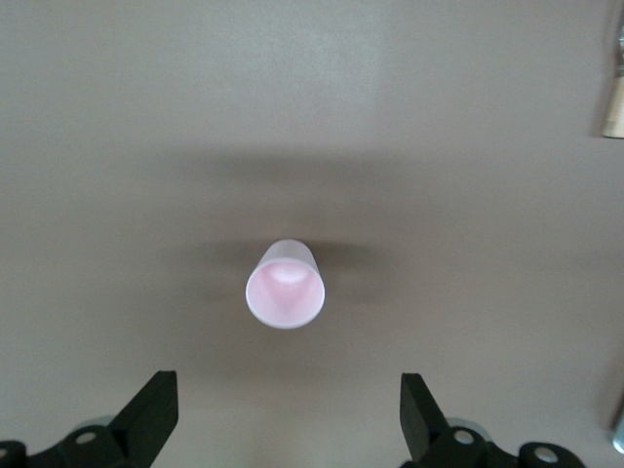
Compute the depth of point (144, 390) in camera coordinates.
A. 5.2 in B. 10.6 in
A
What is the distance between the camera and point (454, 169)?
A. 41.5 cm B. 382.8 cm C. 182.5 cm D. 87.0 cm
A
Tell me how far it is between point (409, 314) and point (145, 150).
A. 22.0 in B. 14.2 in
B
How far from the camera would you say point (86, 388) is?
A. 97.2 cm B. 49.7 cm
B
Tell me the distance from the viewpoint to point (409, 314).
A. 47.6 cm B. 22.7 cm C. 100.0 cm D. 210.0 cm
A
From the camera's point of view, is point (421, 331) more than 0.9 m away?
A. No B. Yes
A
